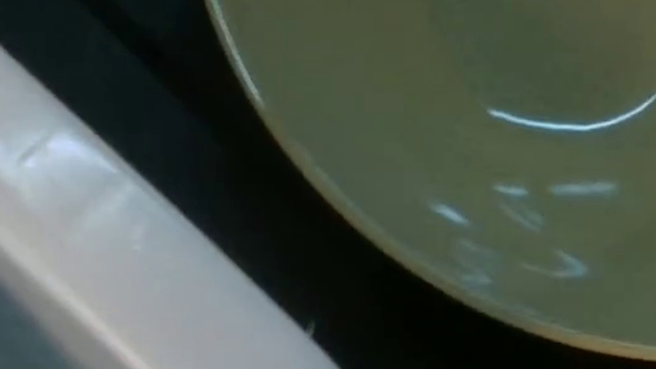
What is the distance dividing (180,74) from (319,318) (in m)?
0.077

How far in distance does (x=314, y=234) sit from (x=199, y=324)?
0.436 ft

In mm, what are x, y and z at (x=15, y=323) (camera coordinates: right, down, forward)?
(-49, 22, 189)

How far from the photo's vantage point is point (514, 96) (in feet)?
1.065

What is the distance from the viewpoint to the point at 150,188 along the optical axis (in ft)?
0.580

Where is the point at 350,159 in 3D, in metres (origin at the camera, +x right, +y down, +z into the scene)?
(0.005, -0.006, 0.265)

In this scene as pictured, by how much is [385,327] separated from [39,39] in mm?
117

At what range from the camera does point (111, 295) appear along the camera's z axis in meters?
0.170

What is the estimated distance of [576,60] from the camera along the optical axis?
33.2cm

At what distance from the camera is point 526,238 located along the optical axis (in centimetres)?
29.3

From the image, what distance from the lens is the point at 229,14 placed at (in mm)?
244

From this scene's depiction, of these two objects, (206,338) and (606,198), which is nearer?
(206,338)

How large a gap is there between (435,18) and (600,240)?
3.20 inches

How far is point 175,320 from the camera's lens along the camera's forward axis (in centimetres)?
16.9

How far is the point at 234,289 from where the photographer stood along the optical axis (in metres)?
0.172

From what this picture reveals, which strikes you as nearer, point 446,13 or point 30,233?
point 30,233

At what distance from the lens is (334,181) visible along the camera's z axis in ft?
0.783

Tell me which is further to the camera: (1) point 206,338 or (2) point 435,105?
(2) point 435,105

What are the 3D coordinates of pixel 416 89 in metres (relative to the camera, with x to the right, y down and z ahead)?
(0.024, -0.026, 0.310)

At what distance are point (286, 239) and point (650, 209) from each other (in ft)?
0.328

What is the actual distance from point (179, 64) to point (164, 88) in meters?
0.015
